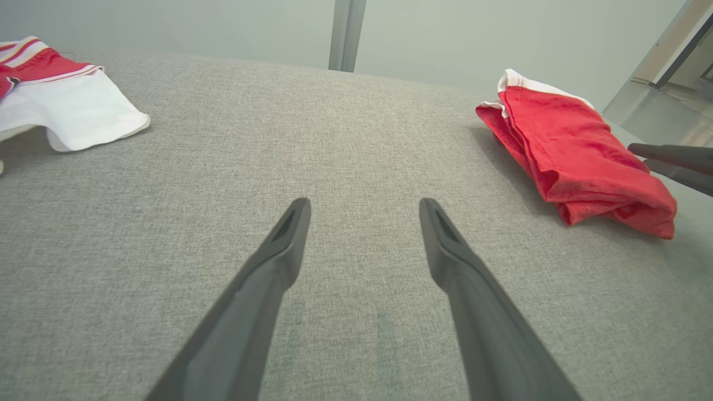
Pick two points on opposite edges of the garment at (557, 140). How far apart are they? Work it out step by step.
Physical span ≈ 18.5 cm
Edge pixels: (501, 79), (639, 230)
Apparent span = √((639 − 501)² + (230 − 79)²) = 205 px
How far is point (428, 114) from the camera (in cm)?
32.0
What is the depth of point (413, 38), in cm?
69.8
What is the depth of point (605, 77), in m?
0.89
